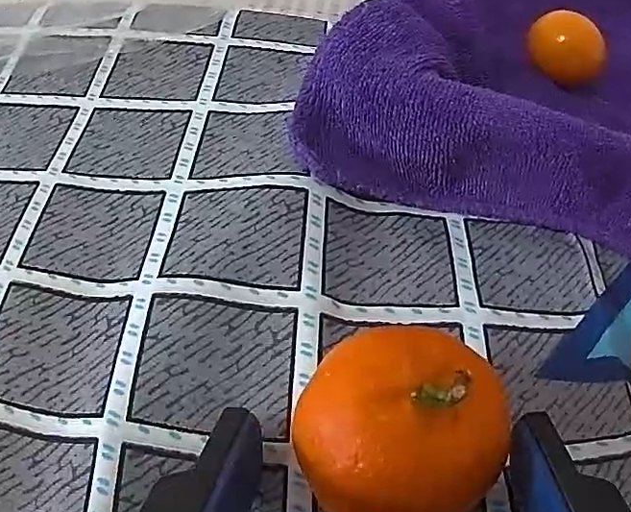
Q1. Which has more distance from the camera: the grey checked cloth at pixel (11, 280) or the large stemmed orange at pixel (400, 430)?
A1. The grey checked cloth

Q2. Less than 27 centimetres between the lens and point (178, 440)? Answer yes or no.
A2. Yes

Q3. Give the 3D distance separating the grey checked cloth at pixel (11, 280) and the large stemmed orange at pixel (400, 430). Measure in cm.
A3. Roughly 11.3 centimetres

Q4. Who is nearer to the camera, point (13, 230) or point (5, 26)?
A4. Point (13, 230)

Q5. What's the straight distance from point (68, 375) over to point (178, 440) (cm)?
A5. Roughly 3.3 centimetres

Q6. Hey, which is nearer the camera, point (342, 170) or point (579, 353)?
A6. Point (579, 353)

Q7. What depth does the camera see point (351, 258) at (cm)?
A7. Roughly 15.7 centimetres

